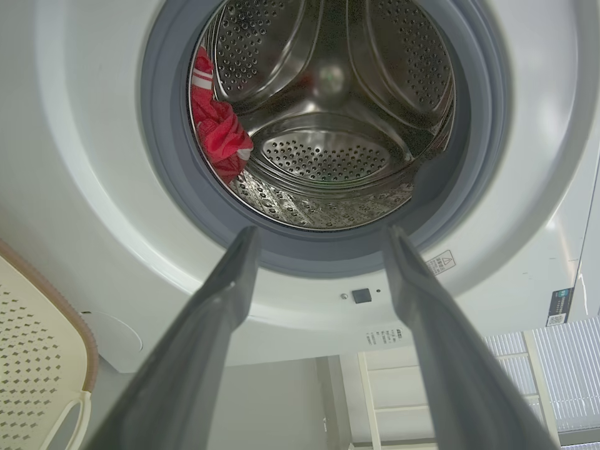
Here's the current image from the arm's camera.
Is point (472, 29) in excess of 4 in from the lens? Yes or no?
yes

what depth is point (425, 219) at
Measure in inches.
12.8 in

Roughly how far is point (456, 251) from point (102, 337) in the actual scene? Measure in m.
0.526 m

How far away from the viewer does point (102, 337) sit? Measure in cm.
49.6 cm

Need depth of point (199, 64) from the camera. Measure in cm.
37.5 cm

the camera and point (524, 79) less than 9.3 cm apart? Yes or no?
no

